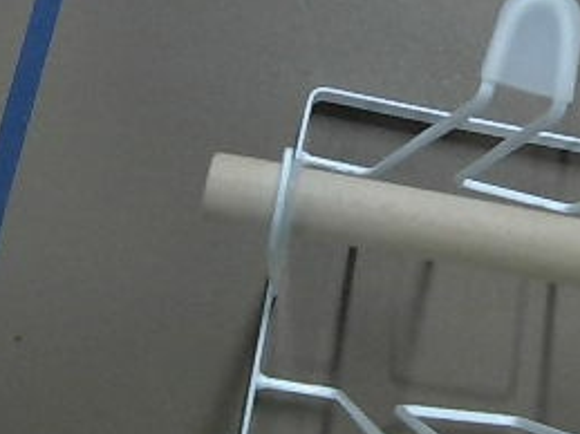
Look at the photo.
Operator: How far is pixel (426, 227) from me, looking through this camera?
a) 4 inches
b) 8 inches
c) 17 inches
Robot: b
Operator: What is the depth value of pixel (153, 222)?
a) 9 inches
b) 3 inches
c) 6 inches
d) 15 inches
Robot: d
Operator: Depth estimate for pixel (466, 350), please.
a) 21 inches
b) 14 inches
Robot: b
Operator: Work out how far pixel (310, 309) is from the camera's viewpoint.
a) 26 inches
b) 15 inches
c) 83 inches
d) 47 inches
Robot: b
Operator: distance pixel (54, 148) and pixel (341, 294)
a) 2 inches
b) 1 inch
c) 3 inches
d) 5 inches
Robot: d
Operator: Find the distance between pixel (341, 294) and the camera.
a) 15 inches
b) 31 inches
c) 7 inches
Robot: a
